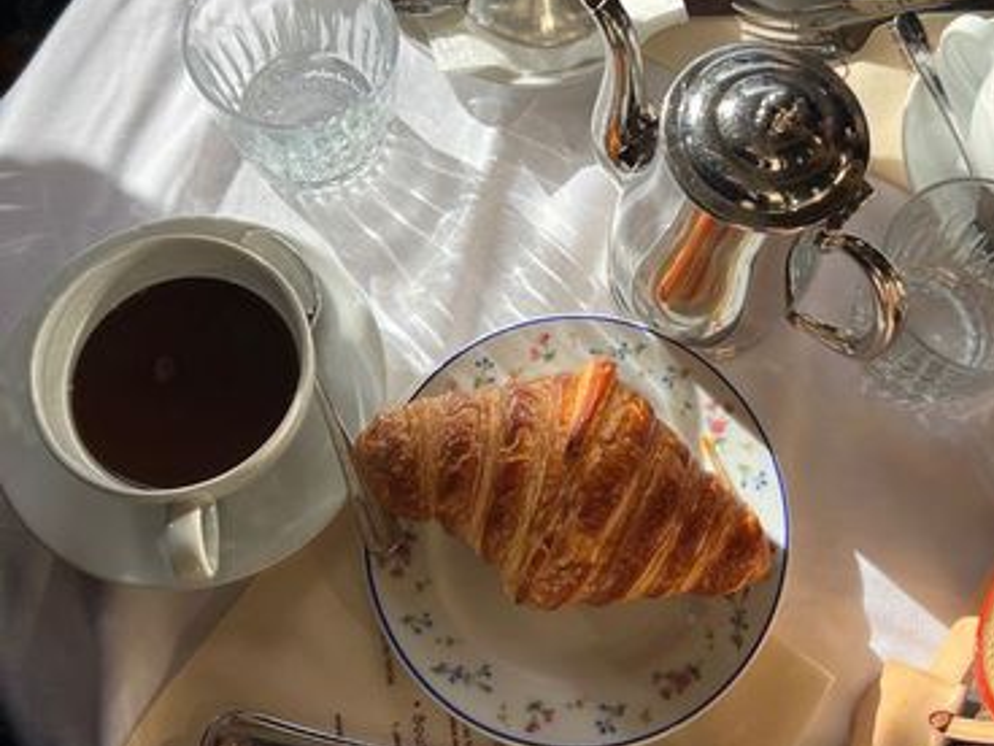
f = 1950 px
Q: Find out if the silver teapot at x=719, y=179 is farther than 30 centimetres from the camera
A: Yes
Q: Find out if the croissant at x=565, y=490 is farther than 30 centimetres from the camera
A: Yes
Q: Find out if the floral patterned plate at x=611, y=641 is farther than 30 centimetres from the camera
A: Yes
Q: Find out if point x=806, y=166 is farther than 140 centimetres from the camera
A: No
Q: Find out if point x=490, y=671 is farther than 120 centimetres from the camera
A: No
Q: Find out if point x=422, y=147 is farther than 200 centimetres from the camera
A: No
